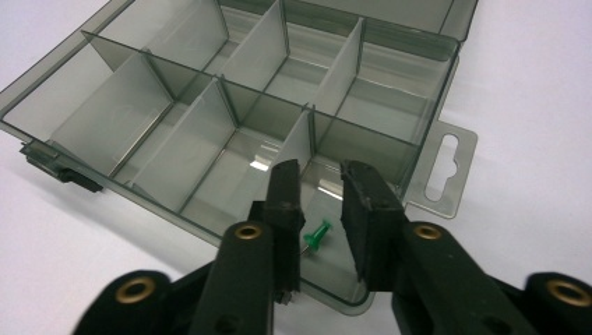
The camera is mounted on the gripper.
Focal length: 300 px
Which has more distance from the camera: pixel (413, 62) or pixel (479, 60)?
A. pixel (413, 62)
B. pixel (479, 60)
B.
closer one? pixel (191, 254) / pixel (441, 177)
A. pixel (191, 254)
B. pixel (441, 177)
B.
Not the pixel distance, the real one: how far is pixel (330, 239) from pixel (191, 254)?
A. 0.067m
B. 0.137m
A.
Tell me the distance from the viewpoint to pixel (440, 240).
A. 0.064m
B. 0.496m
C. 0.126m
D. 0.250m
A.
